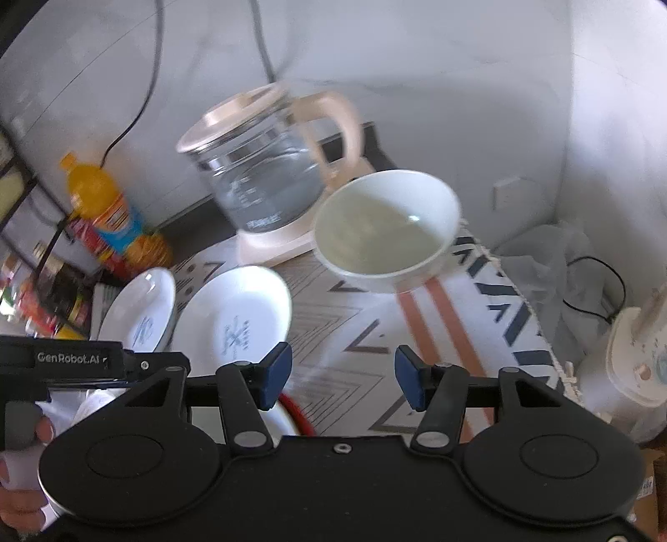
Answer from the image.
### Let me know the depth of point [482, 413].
0.229 m

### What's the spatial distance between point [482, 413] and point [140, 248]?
0.548 m

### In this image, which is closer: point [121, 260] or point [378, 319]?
point [378, 319]

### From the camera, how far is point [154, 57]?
0.312 m

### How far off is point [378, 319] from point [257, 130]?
0.235 m

